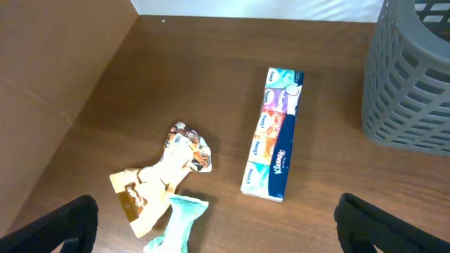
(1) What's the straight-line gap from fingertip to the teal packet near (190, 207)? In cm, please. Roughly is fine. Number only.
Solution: 35
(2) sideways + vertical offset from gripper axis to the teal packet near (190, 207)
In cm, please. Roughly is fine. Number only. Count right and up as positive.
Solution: -7, -24
